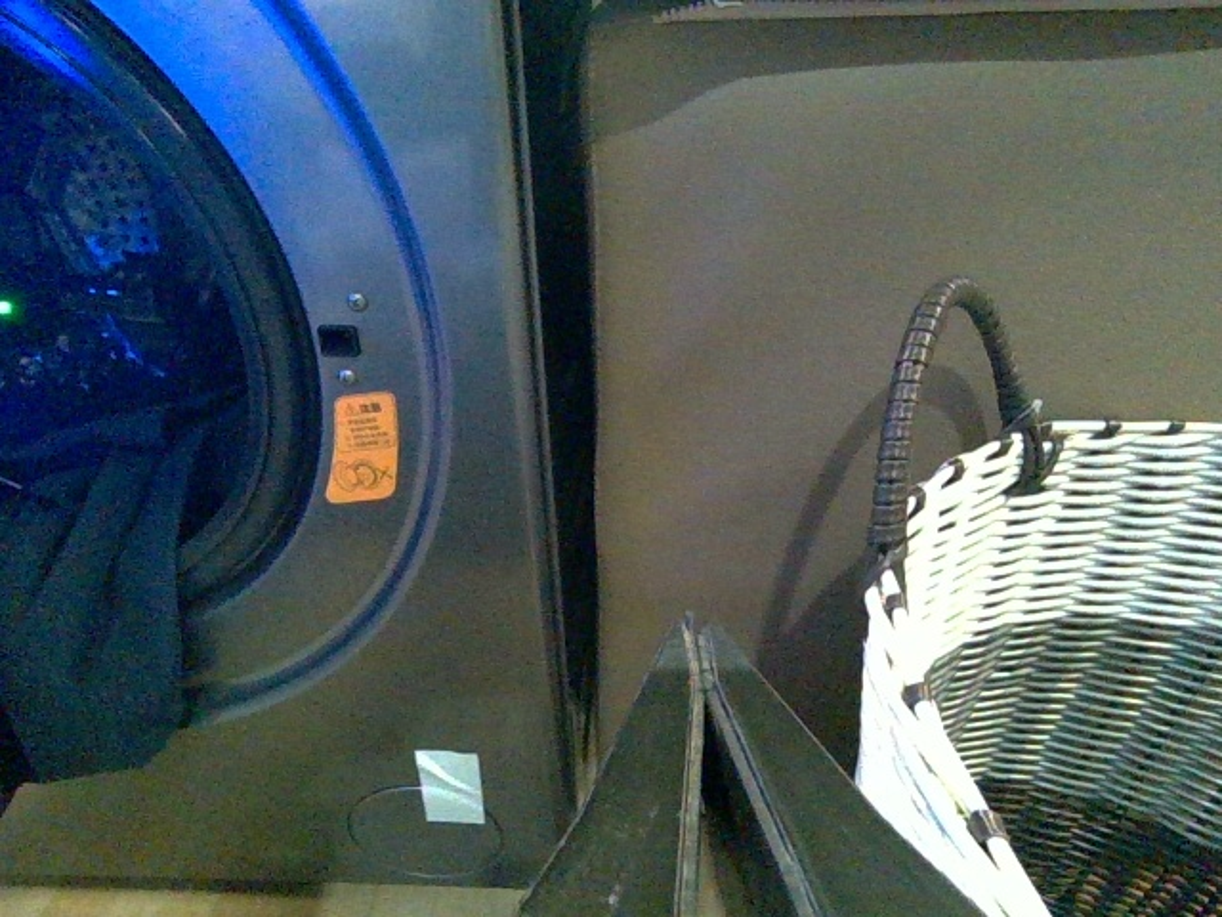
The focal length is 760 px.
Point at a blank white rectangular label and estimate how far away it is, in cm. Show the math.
Location: (451, 788)
Edge pixels: (422, 790), (479, 784)
Span in pixels = sqrt((479 - 422)^2 + (790 - 784)^2) = 57 px
True span: about 3.9 cm
Depth = focal length * true span / span in pixels = 760 * 3.9 / 57 = 52.0 cm
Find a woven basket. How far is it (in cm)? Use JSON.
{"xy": [1041, 692], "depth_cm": 44.0}
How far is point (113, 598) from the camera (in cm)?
42.7
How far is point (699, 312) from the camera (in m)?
0.345
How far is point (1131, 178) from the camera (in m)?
0.306
